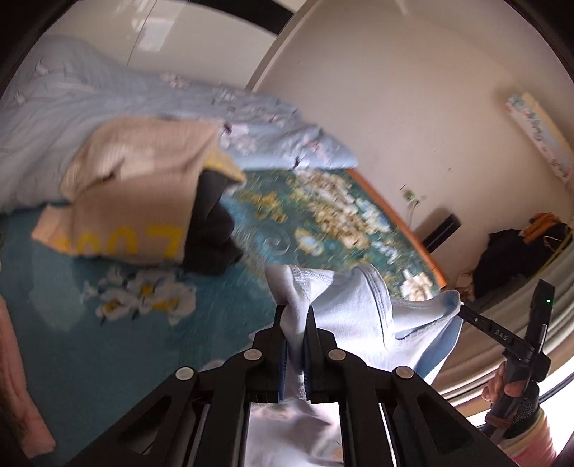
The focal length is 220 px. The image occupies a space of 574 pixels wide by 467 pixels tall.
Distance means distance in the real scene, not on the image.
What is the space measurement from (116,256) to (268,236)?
1.075 feet

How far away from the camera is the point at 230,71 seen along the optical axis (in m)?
1.25

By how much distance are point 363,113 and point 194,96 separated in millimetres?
1917

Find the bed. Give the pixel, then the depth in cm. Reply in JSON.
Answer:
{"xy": [144, 345], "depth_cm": 23.6}

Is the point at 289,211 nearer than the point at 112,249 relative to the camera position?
No

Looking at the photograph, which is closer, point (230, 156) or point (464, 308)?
point (464, 308)

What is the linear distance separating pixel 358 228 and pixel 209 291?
59.1 cm

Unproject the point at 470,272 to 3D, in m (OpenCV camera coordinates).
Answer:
(1.694, 0.190, 1.561)

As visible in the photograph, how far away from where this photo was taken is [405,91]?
61.76 inches

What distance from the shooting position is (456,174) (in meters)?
1.54

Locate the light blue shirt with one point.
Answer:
[344,316]

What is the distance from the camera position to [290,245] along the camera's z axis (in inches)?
20.39

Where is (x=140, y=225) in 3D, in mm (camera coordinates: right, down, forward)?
(-202, -37, 246)

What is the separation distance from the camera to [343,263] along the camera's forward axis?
581mm

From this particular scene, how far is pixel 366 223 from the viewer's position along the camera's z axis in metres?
0.83

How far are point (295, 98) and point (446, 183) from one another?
2135mm

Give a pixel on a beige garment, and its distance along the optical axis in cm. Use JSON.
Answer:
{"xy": [136, 194], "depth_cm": 24.4}

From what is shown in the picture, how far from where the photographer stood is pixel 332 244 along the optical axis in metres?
0.61

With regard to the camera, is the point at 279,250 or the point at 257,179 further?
the point at 257,179

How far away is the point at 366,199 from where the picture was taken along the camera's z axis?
101.8 centimetres
